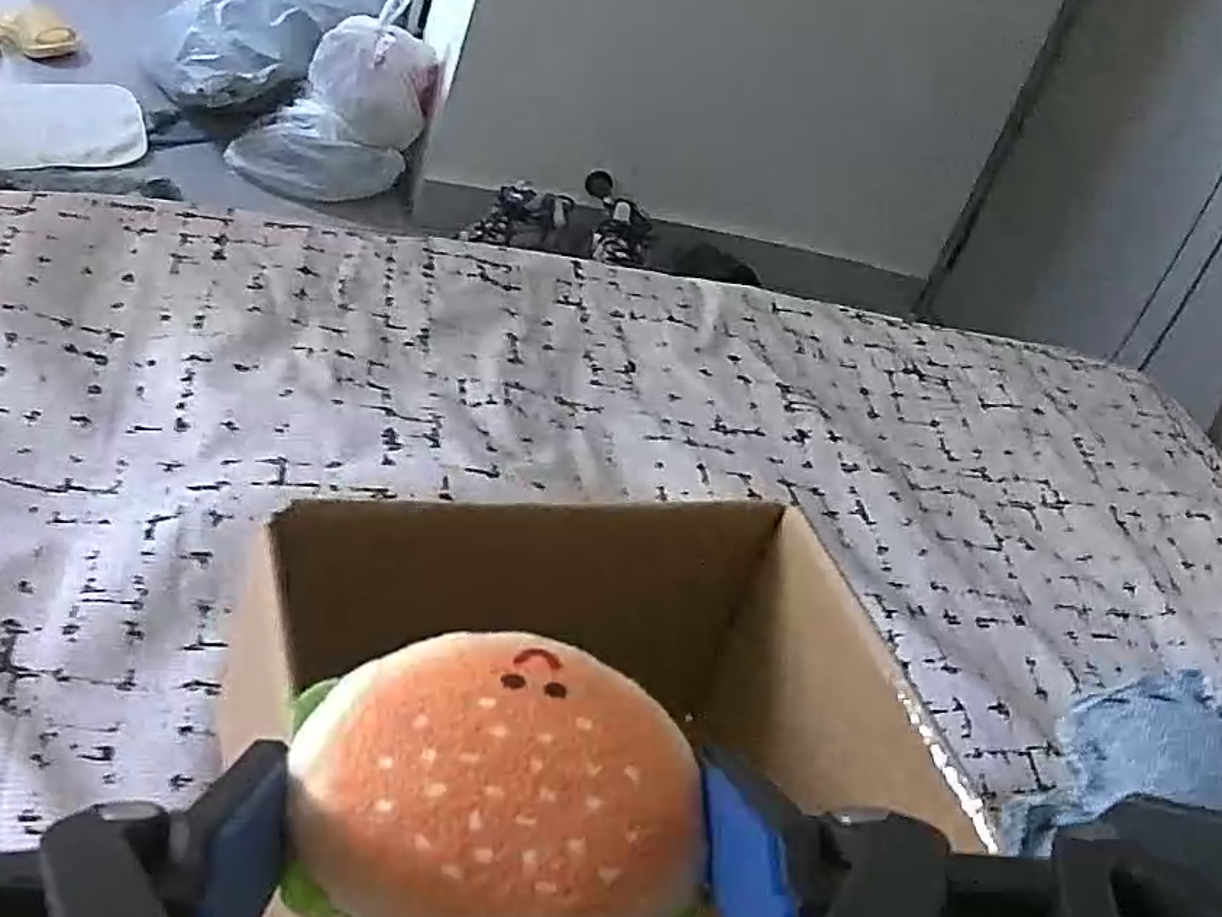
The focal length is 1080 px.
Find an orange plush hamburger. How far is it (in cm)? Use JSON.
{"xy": [495, 816], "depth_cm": 12.8}
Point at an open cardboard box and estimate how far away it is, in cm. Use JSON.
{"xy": [517, 541], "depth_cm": 29.9}
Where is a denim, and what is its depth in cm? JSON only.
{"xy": [1154, 758], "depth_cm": 16.2}
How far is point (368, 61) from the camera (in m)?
1.460
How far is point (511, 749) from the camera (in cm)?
13.4
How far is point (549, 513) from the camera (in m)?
0.297
